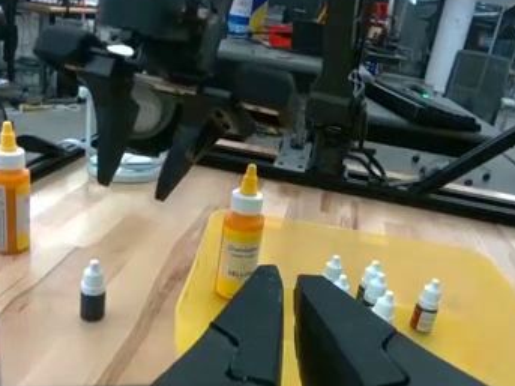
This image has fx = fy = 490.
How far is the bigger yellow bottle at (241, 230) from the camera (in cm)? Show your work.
Real size ~ 3.3 cm
Endpoints: (223, 228), (261, 234)
Apparent size = sqrt((261 - 223)**2 + (234 - 228)**2) = 38 px
Depth = focal length * real size / apparent size = 490 * 3.3 / 38 = 42.6 cm
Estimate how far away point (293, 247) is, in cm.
54.6
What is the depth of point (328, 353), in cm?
7.7
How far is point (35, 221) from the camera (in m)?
0.53
